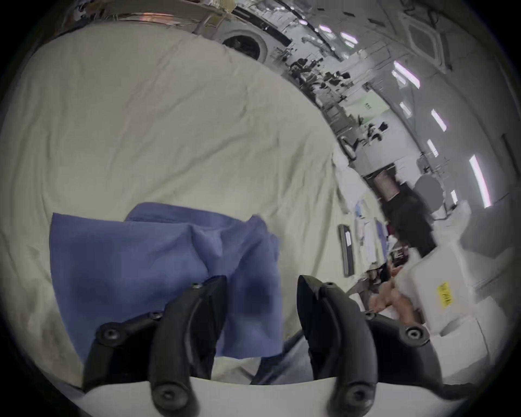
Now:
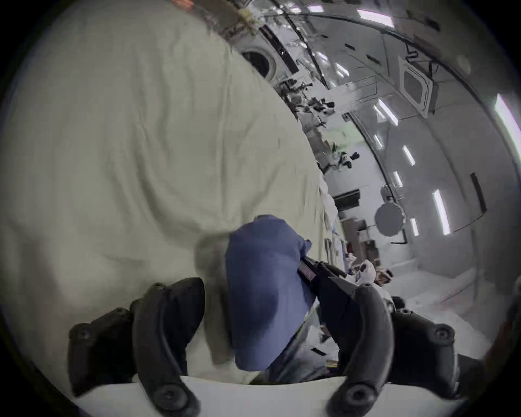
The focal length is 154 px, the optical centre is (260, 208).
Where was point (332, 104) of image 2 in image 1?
[347, 75]
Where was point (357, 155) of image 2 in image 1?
[386, 126]
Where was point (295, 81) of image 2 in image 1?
[305, 60]
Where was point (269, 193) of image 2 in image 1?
[195, 174]
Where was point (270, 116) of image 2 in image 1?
[233, 87]
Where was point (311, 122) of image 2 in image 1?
[331, 98]
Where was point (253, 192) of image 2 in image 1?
[157, 178]
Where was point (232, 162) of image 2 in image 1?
[128, 151]
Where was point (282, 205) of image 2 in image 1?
[227, 186]
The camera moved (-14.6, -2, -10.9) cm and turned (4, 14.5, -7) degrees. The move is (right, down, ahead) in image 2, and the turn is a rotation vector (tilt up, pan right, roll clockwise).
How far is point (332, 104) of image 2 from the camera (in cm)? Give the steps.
Match in image 1: (347, 75)
Lens distortion: too large to triangulate
Estimated depth ~ 352.1 cm
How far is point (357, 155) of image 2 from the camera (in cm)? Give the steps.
Match in image 1: (386, 126)
Lens distortion: too large to triangulate
Estimated depth ~ 364.2 cm
